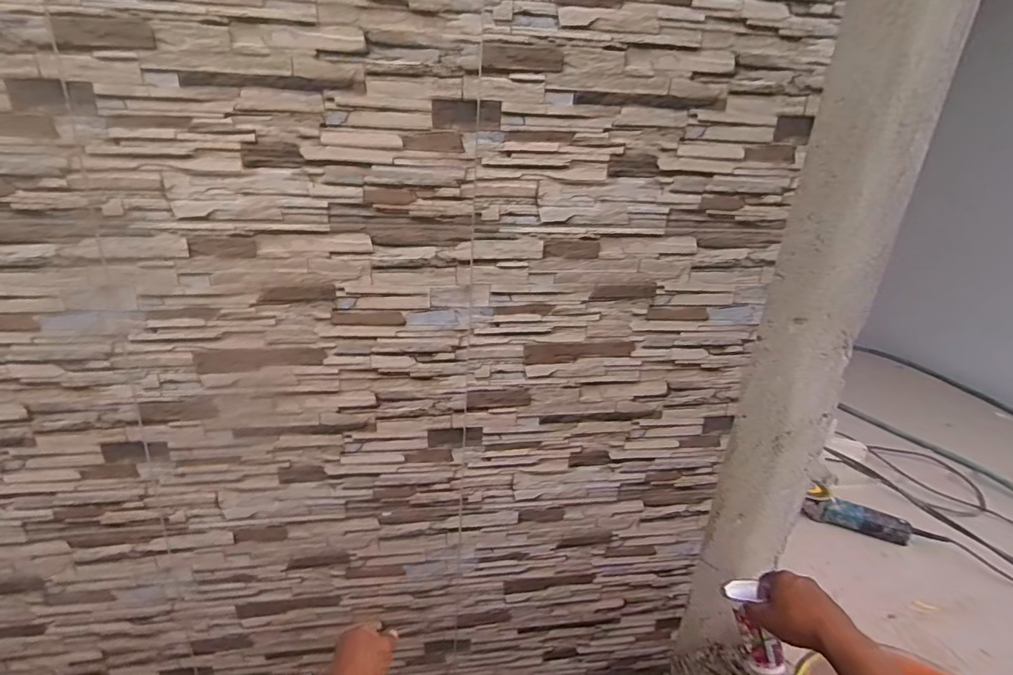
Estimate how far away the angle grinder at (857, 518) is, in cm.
129.0
